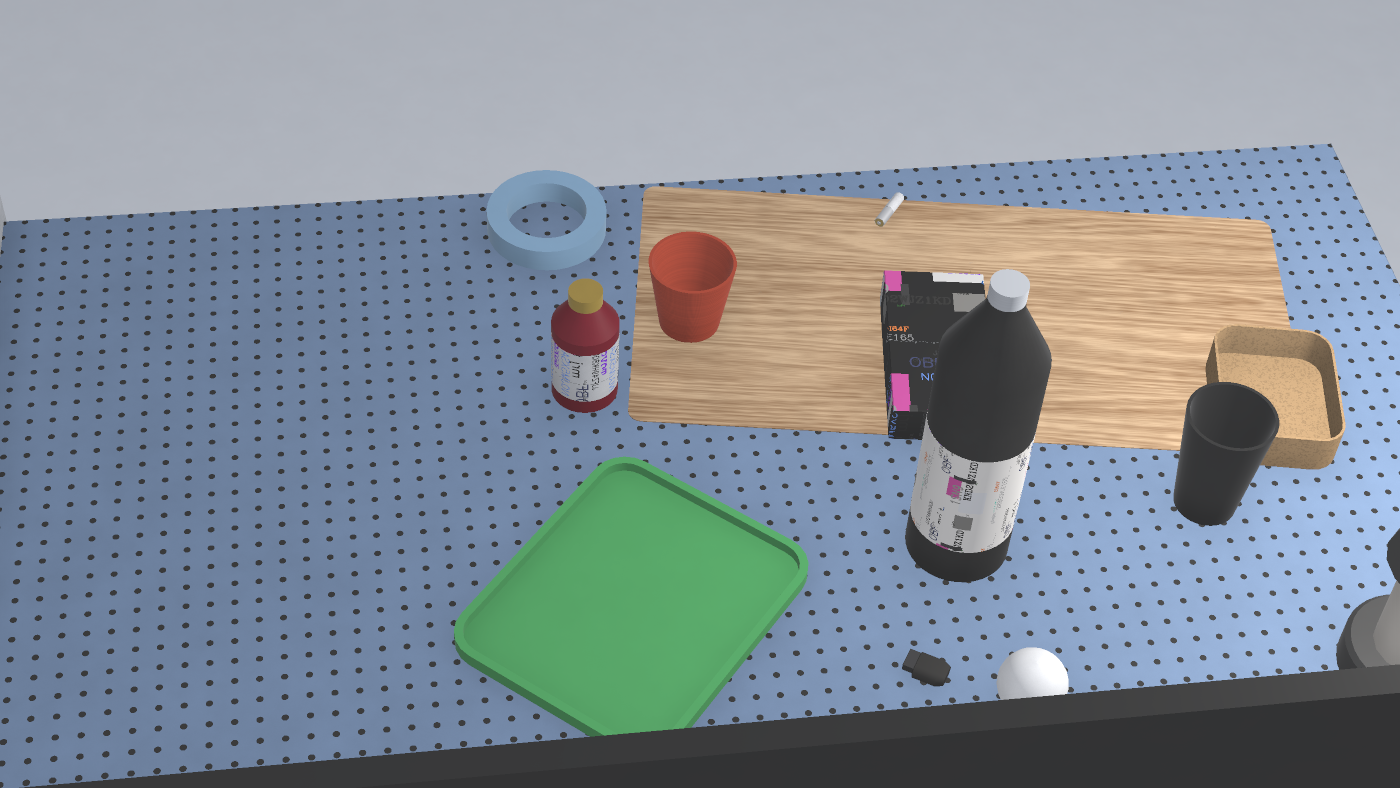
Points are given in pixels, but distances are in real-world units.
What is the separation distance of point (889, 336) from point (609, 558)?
1.117ft

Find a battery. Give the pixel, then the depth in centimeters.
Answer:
(889,209), 218.3 centimeters

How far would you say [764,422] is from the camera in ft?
6.57

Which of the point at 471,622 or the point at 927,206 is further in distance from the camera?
the point at 927,206

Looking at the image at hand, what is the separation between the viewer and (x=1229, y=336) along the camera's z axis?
2.07 m

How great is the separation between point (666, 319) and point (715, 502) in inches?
8.21

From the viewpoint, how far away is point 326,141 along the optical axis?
3445 millimetres

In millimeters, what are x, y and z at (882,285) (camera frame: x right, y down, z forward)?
(170, -101, 2093)

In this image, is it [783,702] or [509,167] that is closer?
[783,702]

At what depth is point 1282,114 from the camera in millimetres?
3593

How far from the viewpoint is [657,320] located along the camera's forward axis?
6.830 feet

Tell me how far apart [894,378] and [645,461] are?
0.764ft

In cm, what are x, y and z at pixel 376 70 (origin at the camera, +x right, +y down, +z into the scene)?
(-51.2, -51.2, 356.3)

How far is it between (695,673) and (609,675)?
2.73 inches

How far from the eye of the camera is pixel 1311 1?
3.79 meters

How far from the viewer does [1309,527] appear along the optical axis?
195.1 cm

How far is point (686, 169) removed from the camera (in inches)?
135.43
